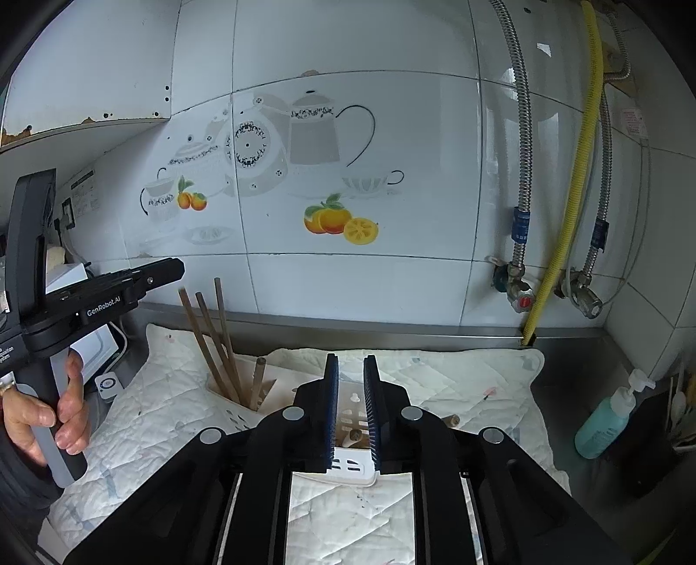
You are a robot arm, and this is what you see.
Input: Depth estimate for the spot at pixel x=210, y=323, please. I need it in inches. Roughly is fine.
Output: The depth is 11 inches.
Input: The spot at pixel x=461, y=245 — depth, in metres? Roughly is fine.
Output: I'd say 0.33 metres.
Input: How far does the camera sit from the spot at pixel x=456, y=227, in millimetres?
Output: 323 millimetres from the camera.
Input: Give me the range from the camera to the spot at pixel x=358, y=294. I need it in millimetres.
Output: Roughly 395 millimetres.
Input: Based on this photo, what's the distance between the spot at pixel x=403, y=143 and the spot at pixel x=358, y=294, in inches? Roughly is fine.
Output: Approximately 9 inches.
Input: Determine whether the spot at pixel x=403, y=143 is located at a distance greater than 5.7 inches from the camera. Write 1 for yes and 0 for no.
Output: 1
